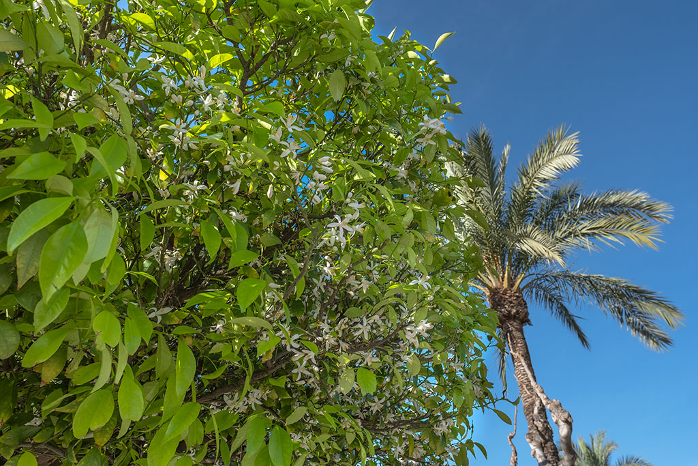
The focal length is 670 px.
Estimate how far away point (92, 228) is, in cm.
69.9
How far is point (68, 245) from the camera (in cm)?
69.0
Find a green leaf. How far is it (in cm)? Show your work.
Location: (61, 257)
Edge pixels: (43, 298), (78, 223)
Span in pixels = sqrt((78 - 43)^2 + (298 - 223)^2) = 83 px
Actual span ≈ 8.5 cm
Distance = focal length * actual span / span in pixels = 670 * 8.5 / 83 = 68.6 cm
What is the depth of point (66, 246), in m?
0.69
